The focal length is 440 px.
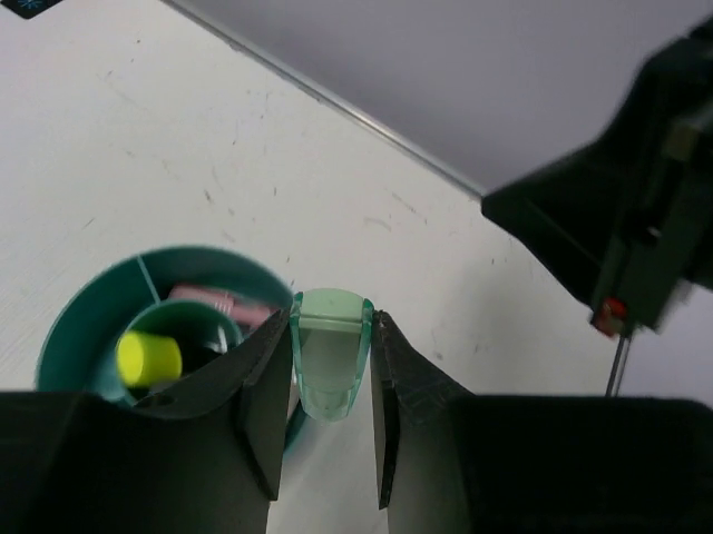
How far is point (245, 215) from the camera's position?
39.0 cm

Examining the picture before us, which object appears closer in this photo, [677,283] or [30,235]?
[677,283]

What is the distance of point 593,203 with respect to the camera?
0.17 metres

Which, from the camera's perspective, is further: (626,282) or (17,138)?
(17,138)

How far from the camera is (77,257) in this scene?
341mm

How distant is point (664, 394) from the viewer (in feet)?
1.37

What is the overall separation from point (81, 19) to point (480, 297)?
0.48 meters

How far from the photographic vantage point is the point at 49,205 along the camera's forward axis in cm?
35.2

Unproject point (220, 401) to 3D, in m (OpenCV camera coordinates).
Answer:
(-0.021, 0.022, 0.073)

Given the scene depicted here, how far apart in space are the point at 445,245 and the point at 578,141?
164 mm

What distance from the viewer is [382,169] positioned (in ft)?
1.46

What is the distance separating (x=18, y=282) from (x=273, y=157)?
232 mm

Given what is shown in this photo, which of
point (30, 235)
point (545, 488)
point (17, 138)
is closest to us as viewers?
point (545, 488)

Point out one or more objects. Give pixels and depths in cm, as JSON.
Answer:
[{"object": "desk", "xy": [167, 145], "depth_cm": 40.0}, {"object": "teal tub", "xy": [67, 323], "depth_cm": 24.1}]

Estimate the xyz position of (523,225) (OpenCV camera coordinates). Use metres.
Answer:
(0.084, -0.022, 0.210)

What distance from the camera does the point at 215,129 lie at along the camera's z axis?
41.8 centimetres

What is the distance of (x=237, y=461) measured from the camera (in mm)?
70

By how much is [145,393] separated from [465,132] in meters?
0.40
